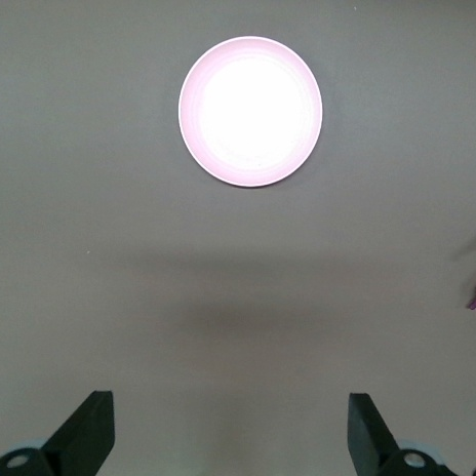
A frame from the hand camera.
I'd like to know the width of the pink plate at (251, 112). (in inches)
About 7.8in
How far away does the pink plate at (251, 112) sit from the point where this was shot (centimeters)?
About 55.5cm
